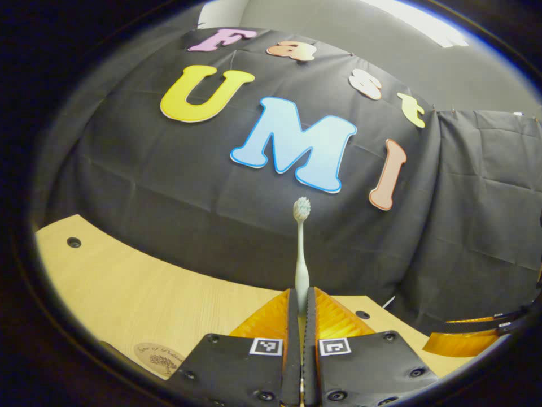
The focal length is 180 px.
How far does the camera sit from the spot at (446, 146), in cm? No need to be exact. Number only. 71
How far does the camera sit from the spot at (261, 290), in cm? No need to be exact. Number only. 55
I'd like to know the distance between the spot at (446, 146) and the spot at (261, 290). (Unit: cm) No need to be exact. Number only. 144
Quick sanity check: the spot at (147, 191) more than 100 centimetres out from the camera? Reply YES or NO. NO
